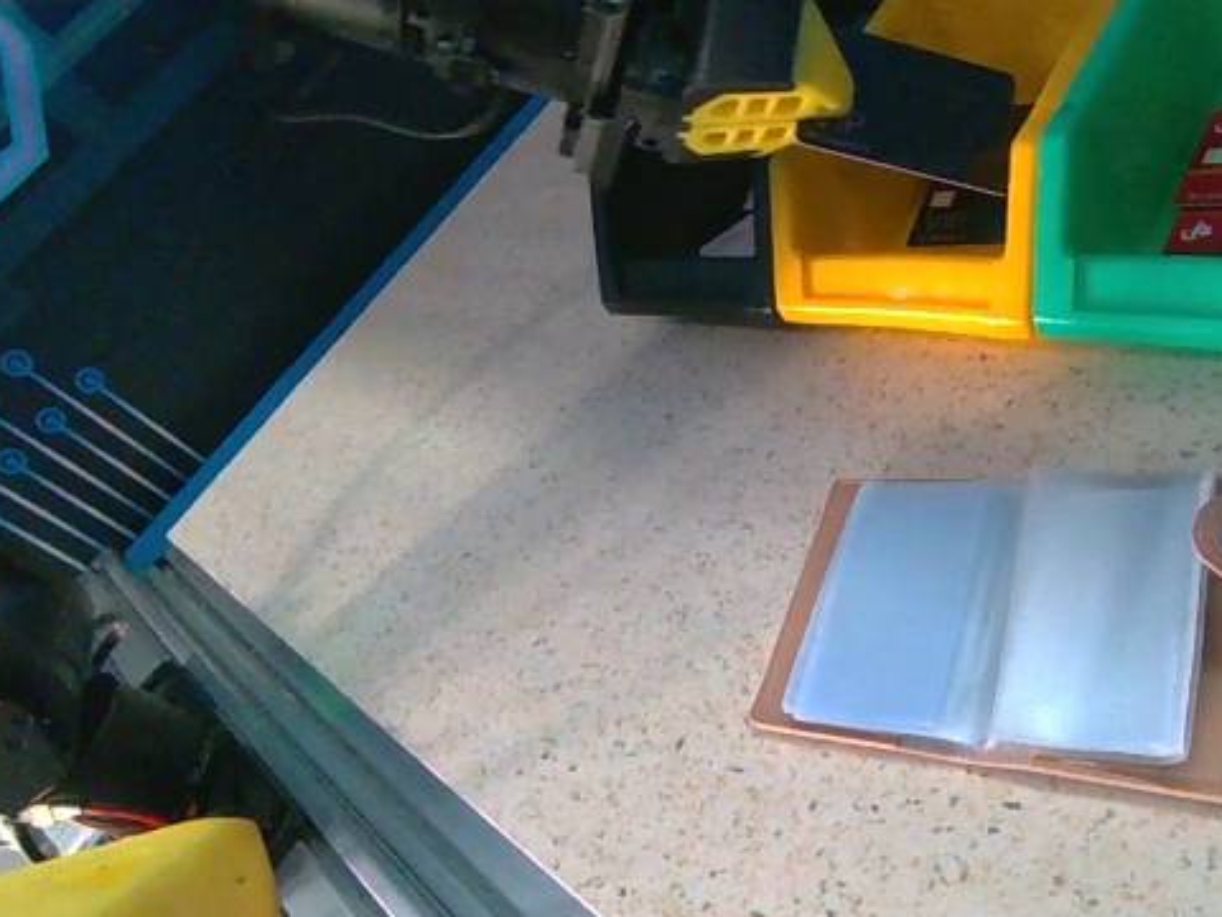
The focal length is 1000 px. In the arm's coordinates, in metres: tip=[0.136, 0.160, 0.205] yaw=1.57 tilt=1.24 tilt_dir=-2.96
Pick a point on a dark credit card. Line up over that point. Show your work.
Dark credit card: at (922, 120)
Where the gripper would land: below the picture
Gap right in the picture ≈ 0.015 m
Gap up in the picture ≈ 0.319 m
Picture right, in the arm's axes = (cos(yaw), sin(yaw)) = (cos(1.57), sin(1.57)) = (0.001, 1.000)
Picture up, in the arm's axes = (-sin(yaw), cos(yaw)) = (-1.000, 0.001)
Move = gap right × picture right + gap up × picture up = 0.015 × (0.001, 1.000) + 0.319 × (-1.000, 0.001) = (-0.319, 0.015) m
Goal = tip + move = (0.136, 0.160) + (-0.319, 0.015) = (-0.183, 0.175) m
Length of the move = √((-0.319)² + 0.015²) = 0.319 m
Lined up already (within 0.02 m)? 0.319 ≥ 0.02, so no
